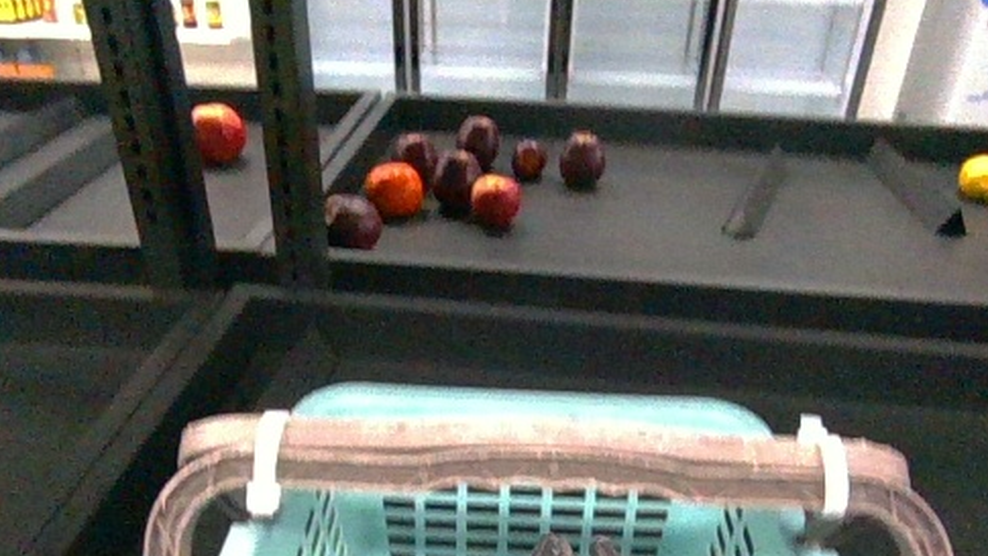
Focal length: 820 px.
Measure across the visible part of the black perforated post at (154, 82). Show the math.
True span ≈ 7.9 cm
Opposite edges: (106, 94), (183, 76)
Span in pixels = √((183 - 106)² + (94 - 76)²) = 79 px
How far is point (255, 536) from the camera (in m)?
0.385
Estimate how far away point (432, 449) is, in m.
0.283
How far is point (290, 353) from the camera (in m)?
0.843
